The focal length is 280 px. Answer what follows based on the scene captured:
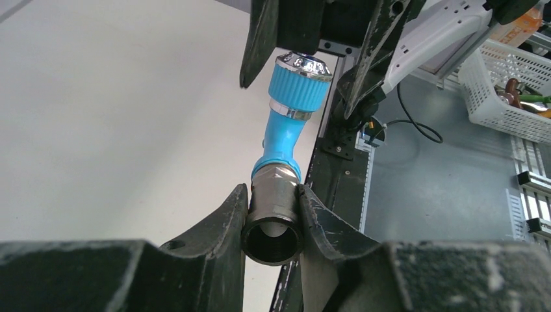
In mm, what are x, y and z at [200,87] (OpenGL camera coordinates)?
(-167, 152, -607)

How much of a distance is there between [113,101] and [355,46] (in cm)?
49.0

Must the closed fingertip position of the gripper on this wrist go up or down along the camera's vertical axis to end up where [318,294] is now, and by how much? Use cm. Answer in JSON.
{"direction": "down", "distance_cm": 1.9}

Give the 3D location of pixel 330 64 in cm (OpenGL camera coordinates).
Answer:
(14.1, 24.5, -73.5)

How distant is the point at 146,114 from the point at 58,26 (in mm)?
305

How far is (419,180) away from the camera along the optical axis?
2.005 feet

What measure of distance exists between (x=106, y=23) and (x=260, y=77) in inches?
14.81

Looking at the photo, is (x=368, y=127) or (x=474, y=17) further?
(x=368, y=127)

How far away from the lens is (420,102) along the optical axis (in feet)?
2.42

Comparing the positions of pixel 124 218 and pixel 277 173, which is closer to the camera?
pixel 277 173

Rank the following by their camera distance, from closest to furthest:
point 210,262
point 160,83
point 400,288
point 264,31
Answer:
point 400,288 → point 210,262 → point 264,31 → point 160,83

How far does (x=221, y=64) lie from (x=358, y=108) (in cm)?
33.0

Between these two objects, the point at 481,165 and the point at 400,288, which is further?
the point at 481,165

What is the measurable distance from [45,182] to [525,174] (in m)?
1.00

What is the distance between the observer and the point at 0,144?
1.530 feet

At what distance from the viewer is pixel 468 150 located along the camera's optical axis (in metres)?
0.69

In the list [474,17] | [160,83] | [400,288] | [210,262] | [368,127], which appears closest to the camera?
[400,288]

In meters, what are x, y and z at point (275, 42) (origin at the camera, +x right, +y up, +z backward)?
(-0.002, 0.102, -0.248)

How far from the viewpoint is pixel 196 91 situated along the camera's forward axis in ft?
1.97

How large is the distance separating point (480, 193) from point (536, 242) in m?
0.14

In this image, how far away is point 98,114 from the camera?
527 millimetres

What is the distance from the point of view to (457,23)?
452mm

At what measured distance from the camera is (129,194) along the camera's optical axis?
0.47 metres

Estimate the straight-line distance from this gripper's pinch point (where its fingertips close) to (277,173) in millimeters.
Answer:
12

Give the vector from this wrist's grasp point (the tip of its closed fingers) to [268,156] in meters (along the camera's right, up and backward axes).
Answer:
(-0.004, 0.018, -0.010)

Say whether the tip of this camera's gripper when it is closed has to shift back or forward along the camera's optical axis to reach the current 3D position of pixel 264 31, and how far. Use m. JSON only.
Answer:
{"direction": "forward", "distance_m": 0.066}

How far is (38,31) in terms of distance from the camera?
0.59 metres
